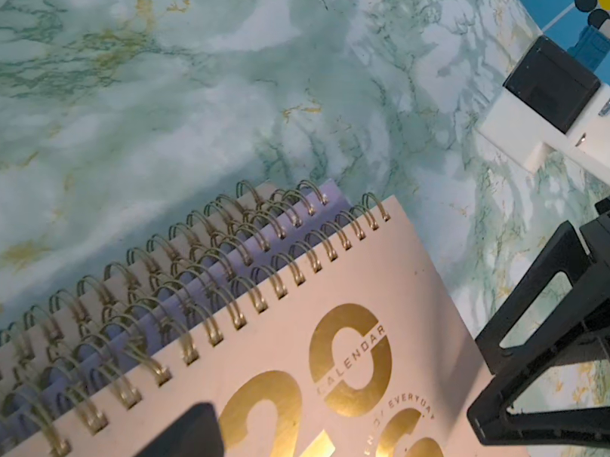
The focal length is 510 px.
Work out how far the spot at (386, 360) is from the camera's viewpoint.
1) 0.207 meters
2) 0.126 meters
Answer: 1) 0.207 meters
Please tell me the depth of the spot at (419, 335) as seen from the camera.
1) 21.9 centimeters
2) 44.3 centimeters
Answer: 1) 21.9 centimeters
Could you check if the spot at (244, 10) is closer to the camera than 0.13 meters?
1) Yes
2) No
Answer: 2) No
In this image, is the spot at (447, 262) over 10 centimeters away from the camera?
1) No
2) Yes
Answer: 2) Yes
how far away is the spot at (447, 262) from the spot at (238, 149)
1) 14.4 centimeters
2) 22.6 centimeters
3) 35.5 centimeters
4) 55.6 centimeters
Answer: 1) 14.4 centimeters
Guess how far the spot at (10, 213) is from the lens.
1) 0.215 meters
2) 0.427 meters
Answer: 1) 0.215 meters
